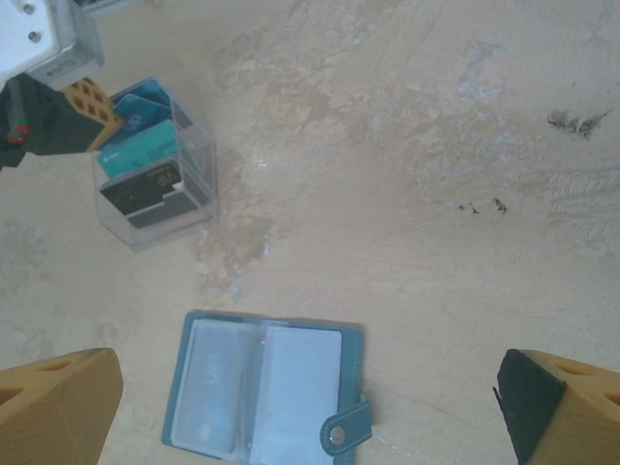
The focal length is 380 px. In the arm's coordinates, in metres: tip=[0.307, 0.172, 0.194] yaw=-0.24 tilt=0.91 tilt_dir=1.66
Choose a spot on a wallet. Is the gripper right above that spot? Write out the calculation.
Wallet: pixel (265, 389)
Where the gripper would land: (419, 376)
Gap right in the image ≈ -0.110 m
Gap up in the image ≈ -0.008 m
Image right, in the arm's axes = (cos(yaw), sin(yaw)) = (cos(-0.24), sin(-0.24)) = (0.971, -0.238)
Image up, in the arm's axes = (-sin(yaw), cos(yaw)) = (0.238, 0.971)
Move = gap right · image right + gap up · image up = -0.110 · (0.971, -0.238) + (-0.008) · (0.238, 0.971) = (-0.109, 0.018) m
Target = tip + move = (0.307, 0.172) + (-0.109, 0.018) = (0.198, 0.190) m
Distance to move = √((-0.109)² + 0.018²) = 0.110 m
Lined up (within 0.02 m)? 0.110 ≥ 0.02, so no
